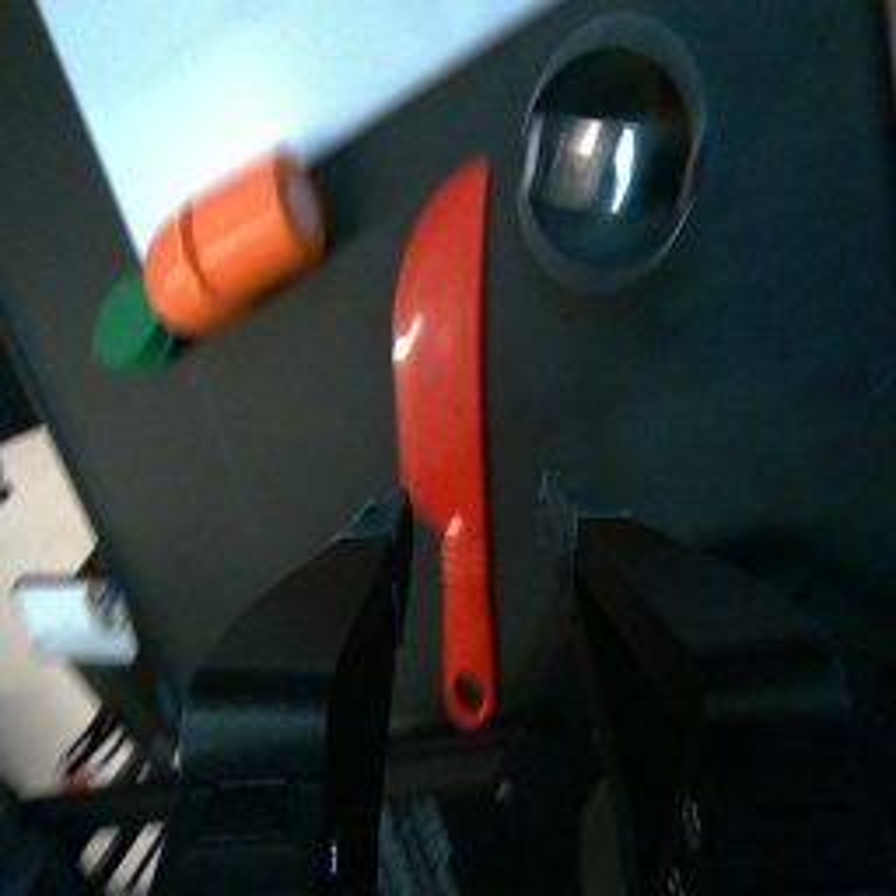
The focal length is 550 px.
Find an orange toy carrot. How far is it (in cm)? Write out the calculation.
Pixel: (232, 243)
Edge pixels: (151, 300), (317, 189)
Apparent size = sqrt((317 - 151)^2 + (300 - 189)^2) = 200 px
Real size: about 7.6 cm
Depth = focal length * real size / apparent size = 550 * 7.6 / 200 = 20.9 cm
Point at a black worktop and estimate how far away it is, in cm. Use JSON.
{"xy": [750, 390], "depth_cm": 20.3}
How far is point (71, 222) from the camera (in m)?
0.266
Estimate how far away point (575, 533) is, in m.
0.120
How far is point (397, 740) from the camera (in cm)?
30.0
